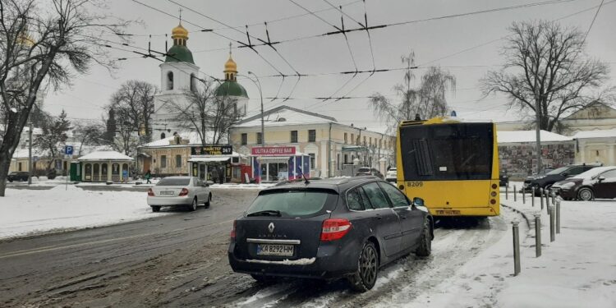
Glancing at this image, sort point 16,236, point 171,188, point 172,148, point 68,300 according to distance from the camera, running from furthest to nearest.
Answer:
point 172,148 > point 171,188 > point 16,236 > point 68,300

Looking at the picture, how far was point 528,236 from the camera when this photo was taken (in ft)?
32.8

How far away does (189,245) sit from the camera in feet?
33.0

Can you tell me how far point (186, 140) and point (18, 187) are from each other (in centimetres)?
2665

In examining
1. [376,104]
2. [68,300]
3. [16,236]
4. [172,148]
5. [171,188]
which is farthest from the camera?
[172,148]

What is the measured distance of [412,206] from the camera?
306 inches

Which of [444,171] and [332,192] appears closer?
[332,192]

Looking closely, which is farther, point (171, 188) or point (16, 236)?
point (171, 188)

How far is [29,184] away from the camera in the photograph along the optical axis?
48312 millimetres

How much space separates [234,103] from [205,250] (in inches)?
2204

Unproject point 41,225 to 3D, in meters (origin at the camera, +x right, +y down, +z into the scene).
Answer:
(-8.36, 2.24, 14.50)

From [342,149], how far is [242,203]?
39.5 metres

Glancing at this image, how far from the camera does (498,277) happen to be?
6316mm

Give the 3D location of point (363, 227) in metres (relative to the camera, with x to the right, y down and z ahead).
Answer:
(0.71, 0.94, 5.89)

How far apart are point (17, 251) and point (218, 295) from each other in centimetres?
606

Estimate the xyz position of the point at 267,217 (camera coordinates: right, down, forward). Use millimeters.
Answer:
(-514, 800, 5848)

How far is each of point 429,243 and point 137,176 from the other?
2403 inches

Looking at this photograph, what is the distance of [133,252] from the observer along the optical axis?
364 inches

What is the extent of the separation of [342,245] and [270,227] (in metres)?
0.92

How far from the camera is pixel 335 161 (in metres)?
61.5

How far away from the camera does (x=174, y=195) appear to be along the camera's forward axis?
63.2ft

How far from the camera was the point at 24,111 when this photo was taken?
20.0 metres

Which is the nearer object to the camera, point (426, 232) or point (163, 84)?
point (426, 232)
